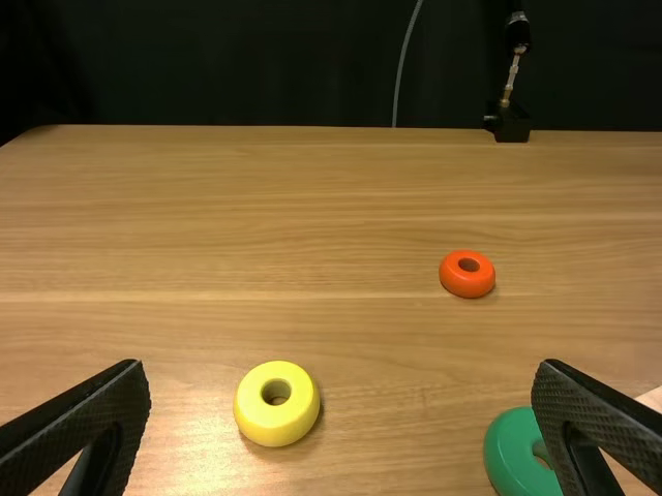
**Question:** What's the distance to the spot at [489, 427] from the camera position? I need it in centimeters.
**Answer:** 22.2

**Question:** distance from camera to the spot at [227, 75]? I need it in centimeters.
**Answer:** 63.4

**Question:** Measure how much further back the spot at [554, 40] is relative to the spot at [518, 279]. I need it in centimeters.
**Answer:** 28.7

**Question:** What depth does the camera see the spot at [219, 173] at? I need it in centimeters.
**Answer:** 47.3

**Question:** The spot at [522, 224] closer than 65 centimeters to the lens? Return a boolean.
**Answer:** True

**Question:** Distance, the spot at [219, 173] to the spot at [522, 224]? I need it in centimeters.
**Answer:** 33.6

